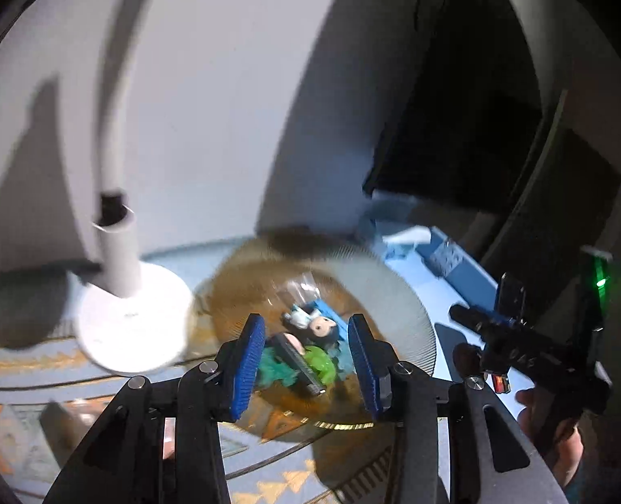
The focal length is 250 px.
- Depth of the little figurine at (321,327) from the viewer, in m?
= 0.273
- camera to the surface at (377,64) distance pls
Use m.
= 0.292
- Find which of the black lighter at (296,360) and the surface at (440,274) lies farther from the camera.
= surface at (440,274)
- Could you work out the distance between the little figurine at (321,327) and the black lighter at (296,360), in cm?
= 5.6
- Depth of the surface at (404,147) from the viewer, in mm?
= 289
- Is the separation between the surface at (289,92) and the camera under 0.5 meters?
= yes
